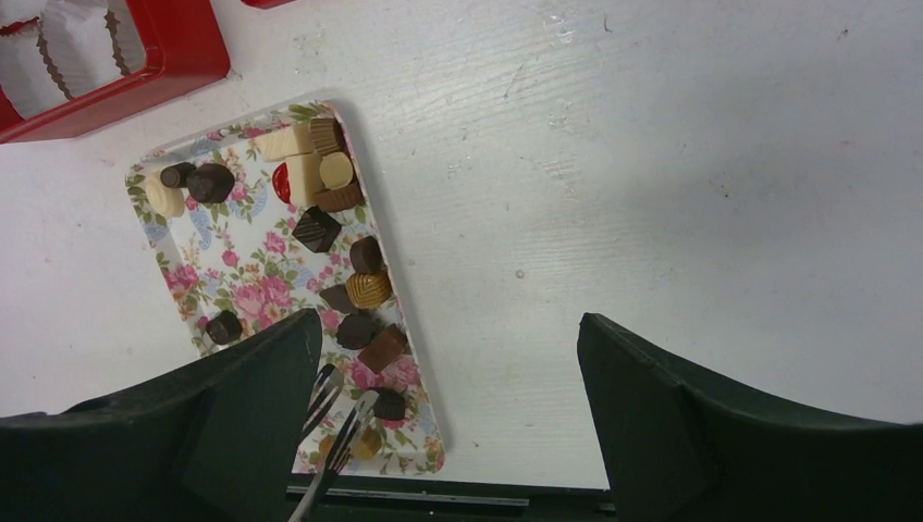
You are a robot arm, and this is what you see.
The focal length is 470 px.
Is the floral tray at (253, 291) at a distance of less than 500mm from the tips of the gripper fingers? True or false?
true
